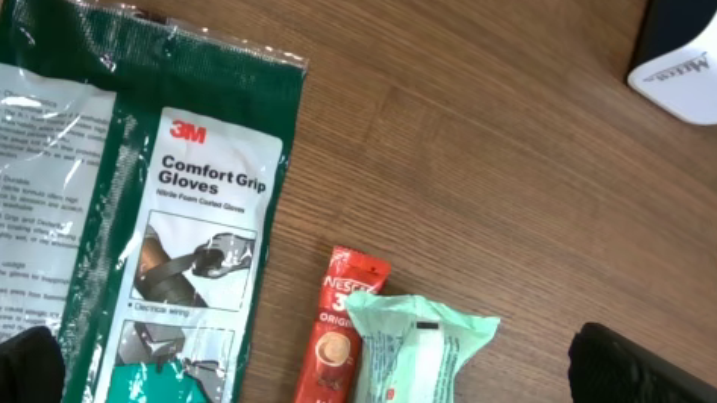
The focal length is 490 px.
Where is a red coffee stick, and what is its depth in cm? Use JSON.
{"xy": [356, 270], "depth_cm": 25.2}
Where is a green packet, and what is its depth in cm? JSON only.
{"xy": [125, 147], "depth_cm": 21.2}
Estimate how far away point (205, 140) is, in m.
0.224
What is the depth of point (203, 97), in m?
0.232
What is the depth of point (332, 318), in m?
0.242
